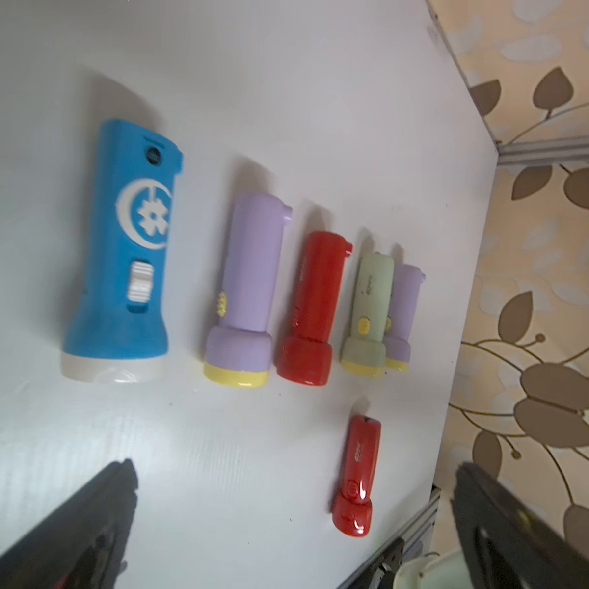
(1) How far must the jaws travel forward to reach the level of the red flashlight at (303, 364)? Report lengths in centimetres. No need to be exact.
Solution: 15 cm
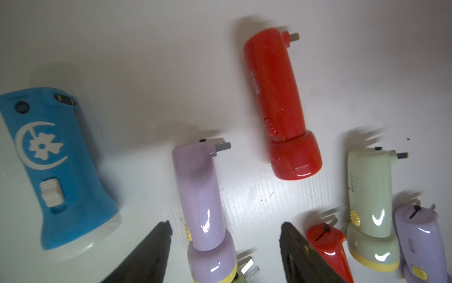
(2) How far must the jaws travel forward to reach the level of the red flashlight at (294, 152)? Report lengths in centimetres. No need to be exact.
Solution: 6 cm
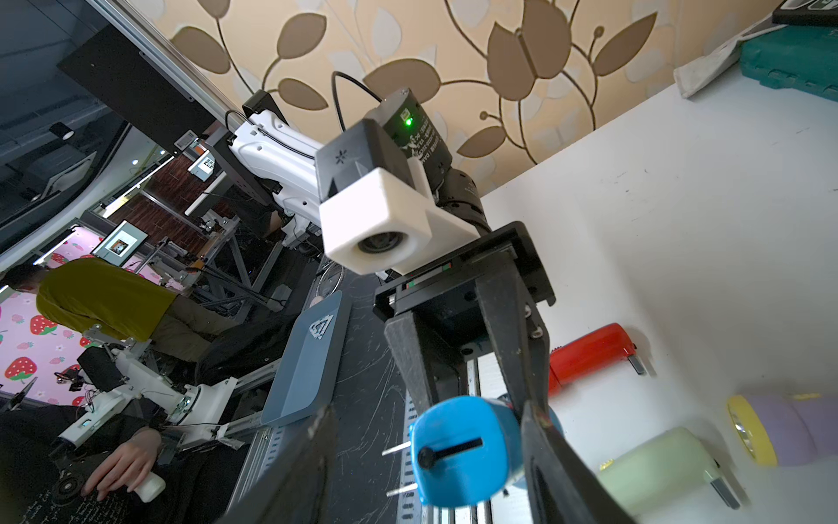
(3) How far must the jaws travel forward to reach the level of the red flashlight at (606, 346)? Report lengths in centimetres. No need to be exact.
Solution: 18 cm
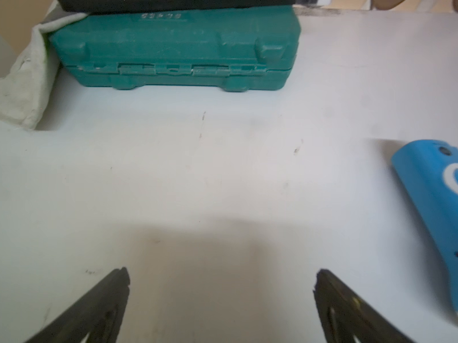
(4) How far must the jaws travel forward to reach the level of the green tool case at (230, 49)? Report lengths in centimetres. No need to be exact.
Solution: 14 cm
